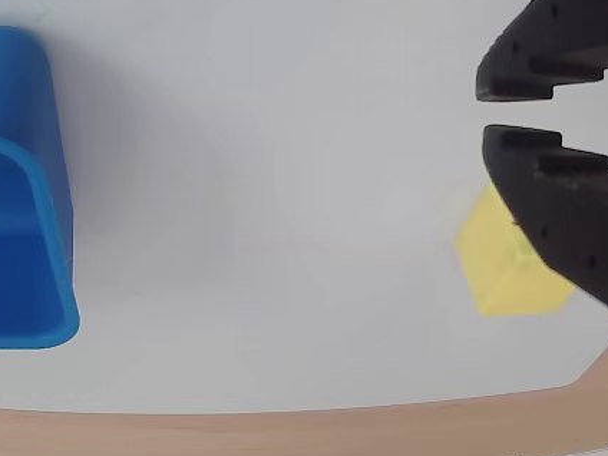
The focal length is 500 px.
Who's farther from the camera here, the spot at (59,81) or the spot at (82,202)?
The spot at (82,202).
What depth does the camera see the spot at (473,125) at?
295 mm.
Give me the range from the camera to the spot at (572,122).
301 mm.
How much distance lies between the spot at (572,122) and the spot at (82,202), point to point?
297 mm.
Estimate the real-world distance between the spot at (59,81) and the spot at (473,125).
229 mm.
